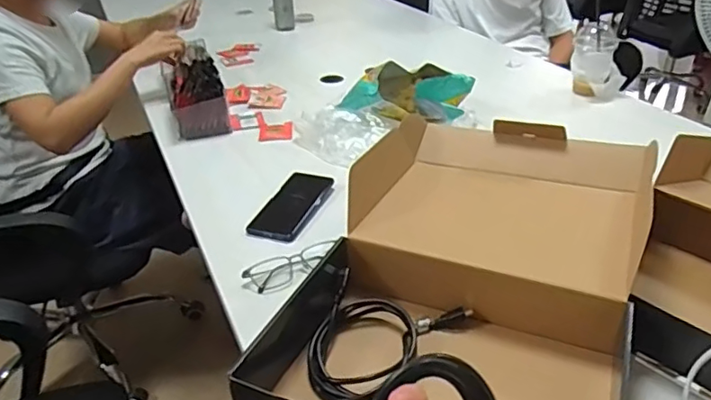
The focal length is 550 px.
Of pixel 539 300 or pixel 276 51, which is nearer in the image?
pixel 539 300

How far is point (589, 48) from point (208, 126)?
32.94 inches

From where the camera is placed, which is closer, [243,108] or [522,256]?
[522,256]

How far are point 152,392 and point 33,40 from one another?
3.001ft

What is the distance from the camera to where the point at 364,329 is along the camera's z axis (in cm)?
65.8

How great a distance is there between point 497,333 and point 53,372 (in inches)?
53.64

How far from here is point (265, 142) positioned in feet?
3.611

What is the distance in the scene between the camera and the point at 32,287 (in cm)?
132.2

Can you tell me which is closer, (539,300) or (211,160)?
(539,300)

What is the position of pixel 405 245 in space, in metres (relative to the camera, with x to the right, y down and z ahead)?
(0.063, 0.055, 0.669)

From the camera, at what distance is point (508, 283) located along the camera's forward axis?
0.611 meters

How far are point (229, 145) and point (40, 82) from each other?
0.421m

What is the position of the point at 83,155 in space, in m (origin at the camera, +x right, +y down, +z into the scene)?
(-0.639, -0.105, 1.364)

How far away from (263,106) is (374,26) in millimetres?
835

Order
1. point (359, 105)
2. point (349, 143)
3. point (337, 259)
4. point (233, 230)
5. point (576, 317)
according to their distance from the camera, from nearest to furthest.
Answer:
point (576, 317) < point (337, 259) < point (233, 230) < point (349, 143) < point (359, 105)

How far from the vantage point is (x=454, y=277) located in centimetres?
64.1

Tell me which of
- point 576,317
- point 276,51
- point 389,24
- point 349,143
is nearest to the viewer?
point 576,317

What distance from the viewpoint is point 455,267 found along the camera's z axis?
63.9cm

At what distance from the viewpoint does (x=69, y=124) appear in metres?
1.178

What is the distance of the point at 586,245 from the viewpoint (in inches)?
25.08

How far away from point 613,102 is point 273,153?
0.758m

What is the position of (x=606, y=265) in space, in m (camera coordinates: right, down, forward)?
(0.280, 0.073, 0.597)

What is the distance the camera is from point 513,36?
1887 millimetres
